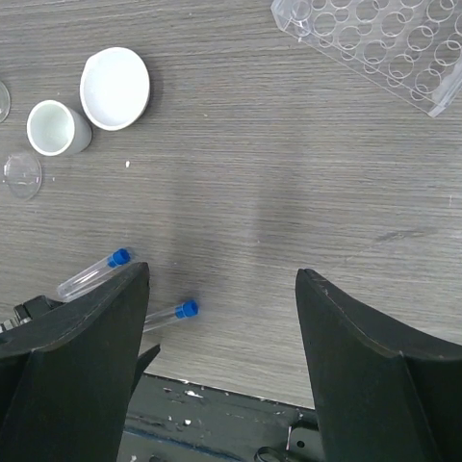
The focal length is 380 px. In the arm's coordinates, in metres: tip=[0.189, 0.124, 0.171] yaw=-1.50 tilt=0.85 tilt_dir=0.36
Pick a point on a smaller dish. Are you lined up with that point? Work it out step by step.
Smaller dish: at (52, 128)
Where the gripper would land if it went straight down: (284, 240)
Offset right in the image ≈ -0.197 m
Offset up in the image ≈ 0.092 m
Image right, in the arm's axes = (cos(yaw), sin(yaw)) = (cos(-1.50), sin(-1.50)) = (0.071, -0.997)
Image up, in the arm's axes = (-sin(yaw), cos(yaw)) = (0.997, 0.071)
Move = offset right × image right + offset up × image up = -0.197 × (0.071, -0.997) + 0.092 × (0.997, 0.071) = (0.078, 0.203) m
Goal = tip + move = (0.189, 0.124) + (0.078, 0.203) = (0.267, 0.327) m
Length of the move = √(0.078² + 0.203²) = 0.217 m
Lined up (within 0.02 m)? 0.217 ≥ 0.02, so no
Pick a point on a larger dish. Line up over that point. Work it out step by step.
Larger dish: at (115, 89)
Where the gripper would land if it went straight down: (284, 240)
Offset right in the image ≈ -0.141 m
Offset up in the image ≈ 0.124 m
Image right, in the arm's axes = (cos(yaw), sin(yaw)) = (cos(-1.50), sin(-1.50)) = (0.071, -0.997)
Image up, in the arm's axes = (-sin(yaw), cos(yaw)) = (0.997, 0.071)
Move = offset right × image right + offset up × image up = -0.141 × (0.071, -0.997) + 0.124 × (0.997, 0.071) = (0.114, 0.149) m
Goal = tip + move = (0.189, 0.124) + (0.114, 0.149) = (0.303, 0.273) m
Length of the move = √(0.114² + 0.149²) = 0.188 m
Already lined up (within 0.02 m)? 0.188 ≥ 0.02, so no
